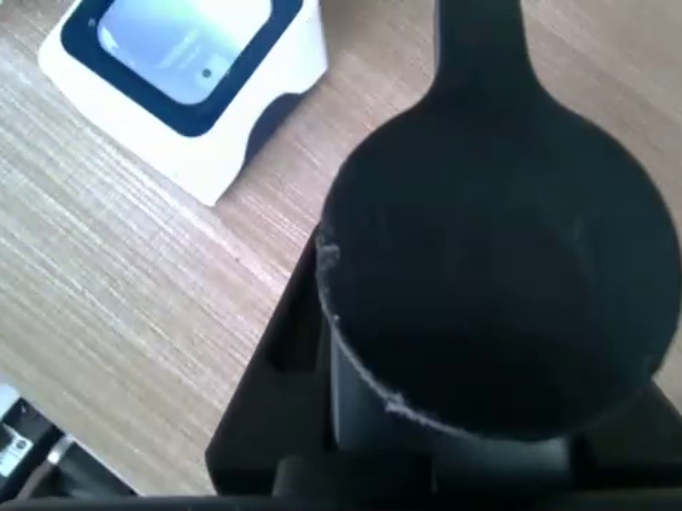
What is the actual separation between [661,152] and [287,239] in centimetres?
25.5

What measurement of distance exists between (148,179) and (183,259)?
0.053m

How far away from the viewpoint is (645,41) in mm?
311

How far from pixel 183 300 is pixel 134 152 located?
95mm

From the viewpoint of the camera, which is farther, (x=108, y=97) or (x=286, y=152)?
(x=286, y=152)

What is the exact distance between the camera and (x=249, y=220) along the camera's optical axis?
0.279m

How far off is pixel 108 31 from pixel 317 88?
0.116m

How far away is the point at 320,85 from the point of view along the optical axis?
0.965 feet

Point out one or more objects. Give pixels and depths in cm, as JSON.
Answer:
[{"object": "scanner", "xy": [186, 71], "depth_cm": 22.7}]

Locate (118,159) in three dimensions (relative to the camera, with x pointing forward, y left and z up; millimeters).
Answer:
(285, 131, 57)

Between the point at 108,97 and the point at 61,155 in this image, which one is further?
the point at 61,155

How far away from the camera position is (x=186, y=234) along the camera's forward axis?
0.911 ft

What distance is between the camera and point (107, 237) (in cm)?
27.7

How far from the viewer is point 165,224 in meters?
0.279

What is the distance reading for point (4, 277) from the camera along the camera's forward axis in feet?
0.897

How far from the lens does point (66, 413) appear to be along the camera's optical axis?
0.262m

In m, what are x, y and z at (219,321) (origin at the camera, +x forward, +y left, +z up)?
(0.271, 0.069, -0.038)
